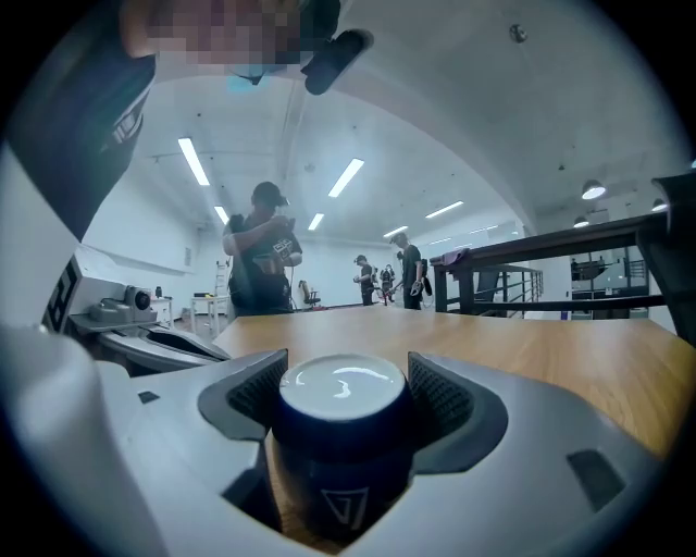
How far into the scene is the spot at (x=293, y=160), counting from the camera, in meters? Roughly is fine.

3.00m

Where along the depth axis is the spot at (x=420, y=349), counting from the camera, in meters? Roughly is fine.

0.30m

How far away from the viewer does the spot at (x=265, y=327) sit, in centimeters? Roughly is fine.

53cm

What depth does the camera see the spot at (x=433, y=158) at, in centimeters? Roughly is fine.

302cm

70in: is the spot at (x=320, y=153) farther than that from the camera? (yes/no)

yes

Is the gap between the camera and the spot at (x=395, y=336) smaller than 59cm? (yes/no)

yes

